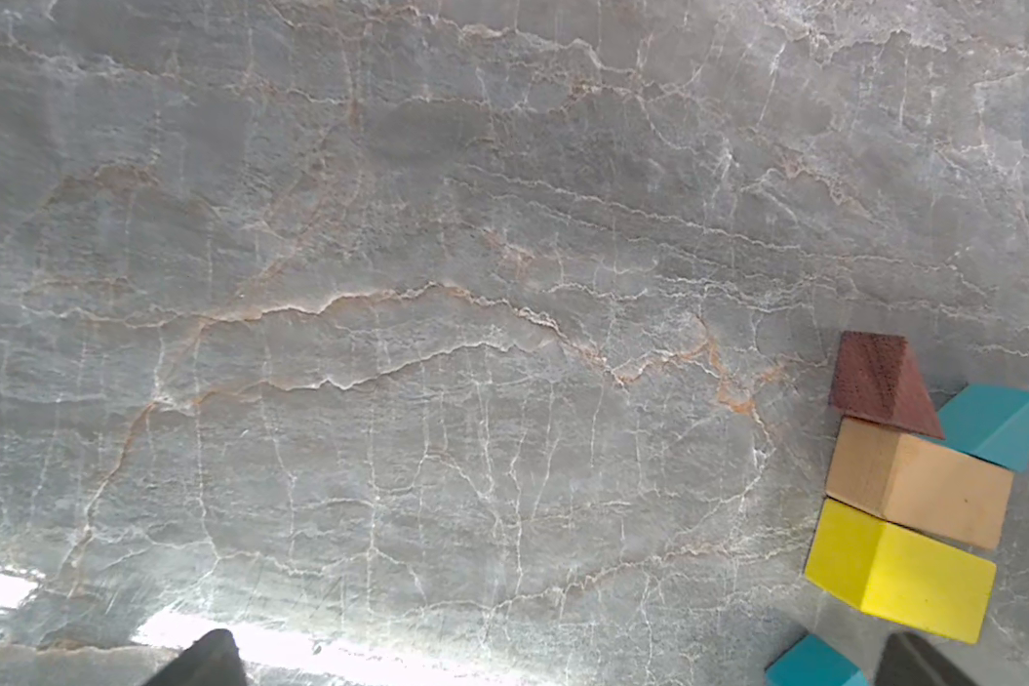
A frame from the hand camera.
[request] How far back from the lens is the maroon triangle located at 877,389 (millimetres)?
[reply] It's about 231 mm away.
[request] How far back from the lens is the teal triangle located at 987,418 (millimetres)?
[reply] It's about 251 mm away.
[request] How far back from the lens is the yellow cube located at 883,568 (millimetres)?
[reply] It's about 223 mm away.
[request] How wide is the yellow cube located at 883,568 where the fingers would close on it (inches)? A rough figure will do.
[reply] It measures about 1 in.
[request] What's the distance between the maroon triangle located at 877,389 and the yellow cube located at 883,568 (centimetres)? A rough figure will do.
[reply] 6 cm or so.
